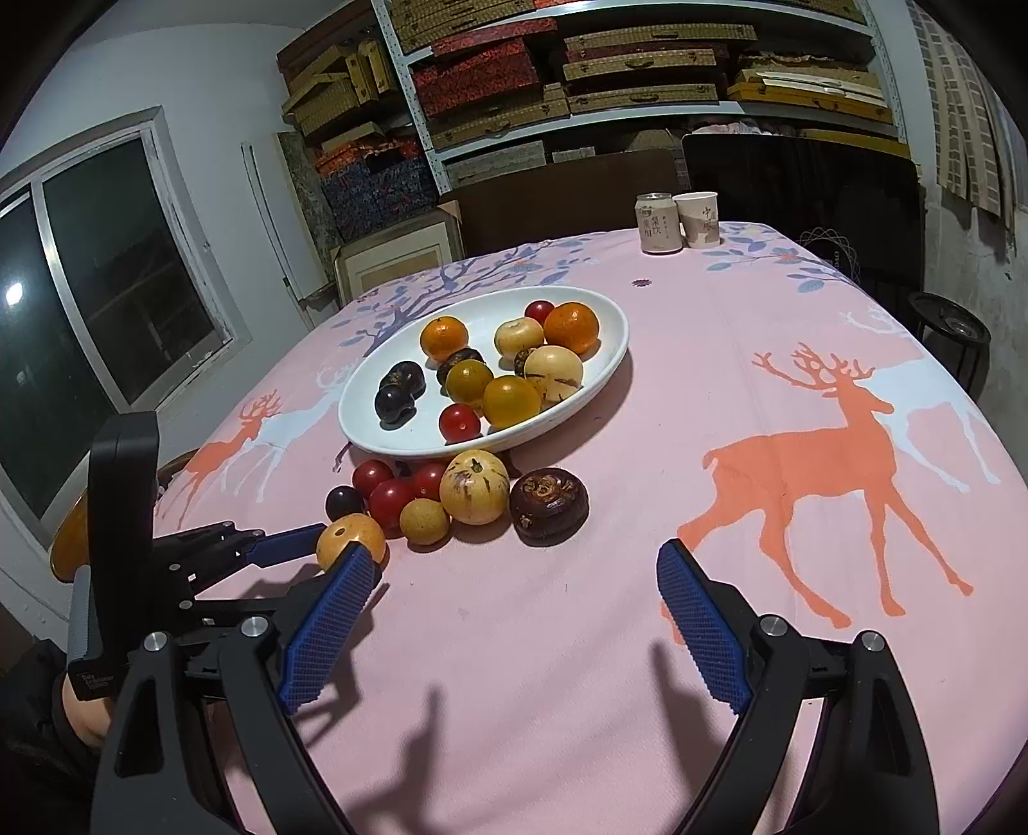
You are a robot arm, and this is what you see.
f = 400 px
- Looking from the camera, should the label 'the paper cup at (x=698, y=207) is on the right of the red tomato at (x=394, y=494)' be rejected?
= no
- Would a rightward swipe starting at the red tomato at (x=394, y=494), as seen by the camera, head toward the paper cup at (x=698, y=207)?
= yes
